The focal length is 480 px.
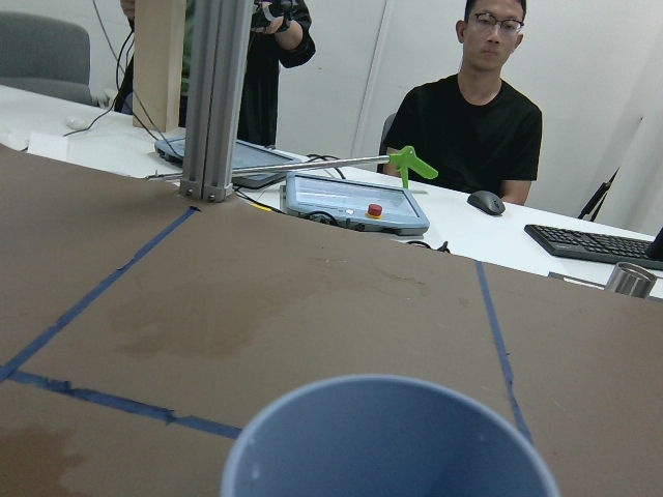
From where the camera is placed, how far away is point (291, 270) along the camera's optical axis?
21.78 inches

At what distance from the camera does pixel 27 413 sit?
0.314 meters

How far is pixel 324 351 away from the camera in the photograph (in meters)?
0.434

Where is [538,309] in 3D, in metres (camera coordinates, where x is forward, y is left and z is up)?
(0.588, -0.252, -0.076)

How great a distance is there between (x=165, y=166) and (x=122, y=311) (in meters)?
0.713

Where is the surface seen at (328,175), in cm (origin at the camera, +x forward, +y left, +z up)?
(118.8, 1.0, 17.7)

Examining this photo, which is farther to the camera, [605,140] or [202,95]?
[605,140]

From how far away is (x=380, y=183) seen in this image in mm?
1216

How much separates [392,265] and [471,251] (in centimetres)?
41.3

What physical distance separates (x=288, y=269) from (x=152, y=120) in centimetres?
93.6

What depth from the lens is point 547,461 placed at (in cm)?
36.9

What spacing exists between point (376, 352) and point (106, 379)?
22.9 centimetres

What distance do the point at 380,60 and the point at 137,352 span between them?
7.512ft

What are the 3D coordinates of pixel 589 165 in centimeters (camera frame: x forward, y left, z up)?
(246.0, -132.1, 42.1)

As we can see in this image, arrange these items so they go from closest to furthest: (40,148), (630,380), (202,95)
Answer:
(630,380)
(202,95)
(40,148)

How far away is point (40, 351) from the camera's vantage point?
14.37 inches

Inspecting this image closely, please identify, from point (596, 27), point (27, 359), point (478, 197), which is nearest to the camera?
point (27, 359)

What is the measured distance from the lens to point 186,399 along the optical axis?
352mm

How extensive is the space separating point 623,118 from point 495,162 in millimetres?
1329

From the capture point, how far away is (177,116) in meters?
1.363

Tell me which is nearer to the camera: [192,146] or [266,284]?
[266,284]

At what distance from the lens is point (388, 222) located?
0.944 meters

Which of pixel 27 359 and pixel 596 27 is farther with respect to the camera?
pixel 596 27
